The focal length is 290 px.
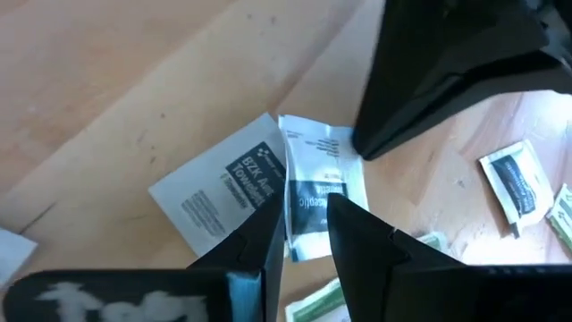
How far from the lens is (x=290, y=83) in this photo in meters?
0.134

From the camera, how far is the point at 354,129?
0.444ft

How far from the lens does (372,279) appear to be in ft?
0.226

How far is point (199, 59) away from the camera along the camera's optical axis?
119 mm

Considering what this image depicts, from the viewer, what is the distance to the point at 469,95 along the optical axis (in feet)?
0.356

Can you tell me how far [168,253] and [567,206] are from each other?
0.834ft

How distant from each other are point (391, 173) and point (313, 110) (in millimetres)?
50

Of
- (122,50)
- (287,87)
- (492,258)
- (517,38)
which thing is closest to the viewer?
(517,38)

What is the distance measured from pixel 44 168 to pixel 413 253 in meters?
0.109

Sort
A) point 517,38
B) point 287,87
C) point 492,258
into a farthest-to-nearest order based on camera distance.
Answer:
point 492,258 → point 287,87 → point 517,38

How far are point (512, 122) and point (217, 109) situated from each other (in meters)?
0.199

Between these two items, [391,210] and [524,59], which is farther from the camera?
[391,210]

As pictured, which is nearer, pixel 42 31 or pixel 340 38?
pixel 42 31

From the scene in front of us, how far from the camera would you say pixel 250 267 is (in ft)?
0.189

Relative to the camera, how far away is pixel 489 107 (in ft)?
0.624

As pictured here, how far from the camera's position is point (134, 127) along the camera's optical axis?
0.341 ft

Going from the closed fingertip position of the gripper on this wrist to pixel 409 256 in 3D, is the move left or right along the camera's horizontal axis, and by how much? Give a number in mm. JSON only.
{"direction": "right", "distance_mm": 17}

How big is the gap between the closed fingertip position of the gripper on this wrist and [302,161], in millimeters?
22

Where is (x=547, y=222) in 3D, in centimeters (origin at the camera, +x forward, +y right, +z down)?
(18.6, 17.0, 4.1)

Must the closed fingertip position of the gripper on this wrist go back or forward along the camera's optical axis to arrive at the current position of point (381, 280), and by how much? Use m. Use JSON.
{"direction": "back", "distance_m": 0.044}

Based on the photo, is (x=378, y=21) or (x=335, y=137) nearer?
(x=335, y=137)

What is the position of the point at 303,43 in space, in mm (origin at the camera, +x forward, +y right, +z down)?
(142, 9, -56)

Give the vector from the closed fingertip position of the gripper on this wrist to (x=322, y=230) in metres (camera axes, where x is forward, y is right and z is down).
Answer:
(0.009, 0.005, 0.011)

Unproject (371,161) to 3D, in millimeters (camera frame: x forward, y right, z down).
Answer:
(139, 41, 1)

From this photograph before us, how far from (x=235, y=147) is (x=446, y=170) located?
0.119m

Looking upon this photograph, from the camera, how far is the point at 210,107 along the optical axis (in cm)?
11.6

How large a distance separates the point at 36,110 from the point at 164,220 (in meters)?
0.054
